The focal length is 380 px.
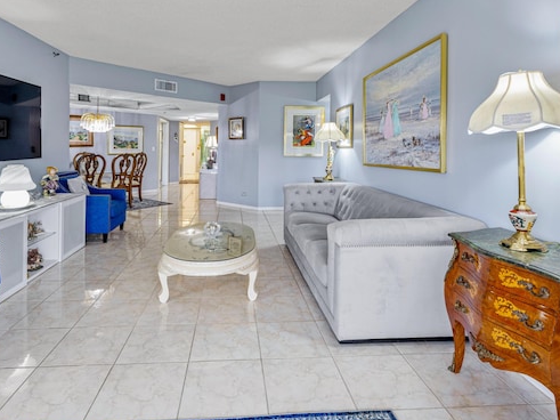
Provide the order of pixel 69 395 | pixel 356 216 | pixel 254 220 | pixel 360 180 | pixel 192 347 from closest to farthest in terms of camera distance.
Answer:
pixel 69 395
pixel 192 347
pixel 356 216
pixel 360 180
pixel 254 220

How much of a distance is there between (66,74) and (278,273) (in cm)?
432

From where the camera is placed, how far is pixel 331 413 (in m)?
1.82

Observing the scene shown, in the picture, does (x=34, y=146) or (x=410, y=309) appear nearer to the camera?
(x=410, y=309)

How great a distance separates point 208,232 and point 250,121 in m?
4.68

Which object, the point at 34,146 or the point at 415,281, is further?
the point at 34,146

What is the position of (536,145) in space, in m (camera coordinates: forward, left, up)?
(2.17, -1.42, 0.36)

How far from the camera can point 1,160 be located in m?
3.74

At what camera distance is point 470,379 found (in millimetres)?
2172

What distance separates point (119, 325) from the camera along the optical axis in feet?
8.70

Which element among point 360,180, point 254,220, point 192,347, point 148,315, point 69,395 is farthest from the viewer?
point 254,220

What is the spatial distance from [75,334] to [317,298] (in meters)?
1.75

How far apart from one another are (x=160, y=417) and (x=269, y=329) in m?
1.05

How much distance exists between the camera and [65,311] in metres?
2.87

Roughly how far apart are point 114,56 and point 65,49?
68 centimetres

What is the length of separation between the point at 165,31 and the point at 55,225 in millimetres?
2579

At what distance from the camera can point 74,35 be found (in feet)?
14.7

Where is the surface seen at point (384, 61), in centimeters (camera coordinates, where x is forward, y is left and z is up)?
(419, -115, 164)

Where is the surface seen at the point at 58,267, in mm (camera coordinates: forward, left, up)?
(3928, 2364, -613)

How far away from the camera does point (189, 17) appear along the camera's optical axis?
3911 mm

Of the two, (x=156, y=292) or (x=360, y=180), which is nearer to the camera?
(x=156, y=292)

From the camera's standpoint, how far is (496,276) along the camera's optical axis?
5.80ft

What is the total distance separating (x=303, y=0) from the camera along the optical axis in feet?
11.4
